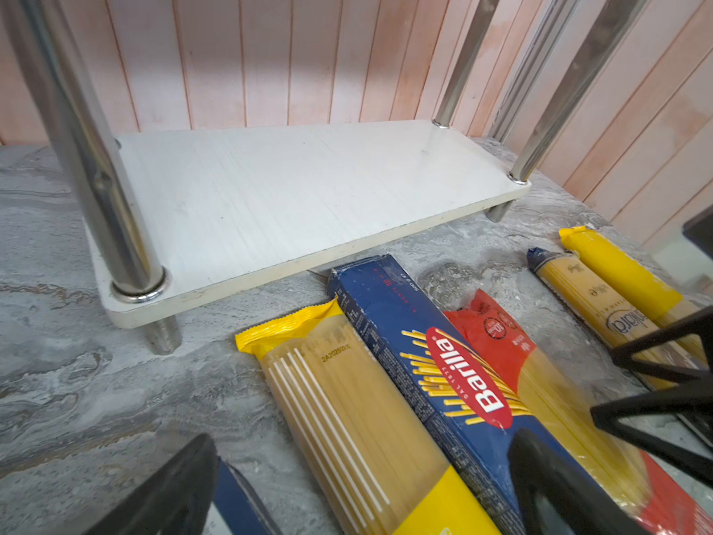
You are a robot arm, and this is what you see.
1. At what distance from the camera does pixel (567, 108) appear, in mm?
357 millimeters
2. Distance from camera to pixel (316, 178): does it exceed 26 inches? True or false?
false
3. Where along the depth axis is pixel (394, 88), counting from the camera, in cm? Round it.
57 centimeters
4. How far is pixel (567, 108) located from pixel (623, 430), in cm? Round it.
33 centimeters
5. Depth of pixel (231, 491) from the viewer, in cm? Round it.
12 centimeters
